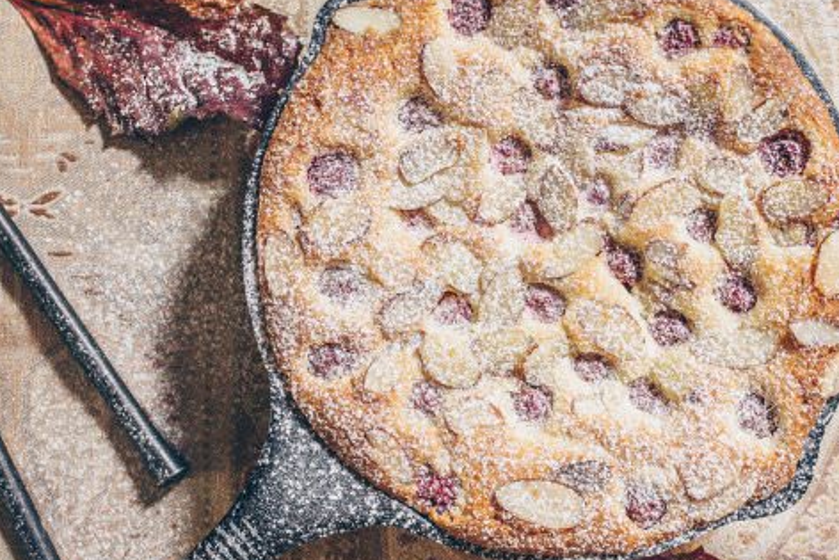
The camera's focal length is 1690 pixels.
> Report the point-to-point distance between the cast iron skillet at (288, 507) and the baked cake at (562, 251).
Straight line: 4.0 inches.
> For this image, determine the depth of the red autumn leaf at (160, 50).
19.5 inches from the camera.
> Give me the depth of the cast iron skillet.
18.1 inches or so.
> How far is the sliced almond at (541, 504) from where the picture was taken?
17.8 inches, roughly.
> How much distance separates the camera from the baked cake?
Roughly 18.0 inches.
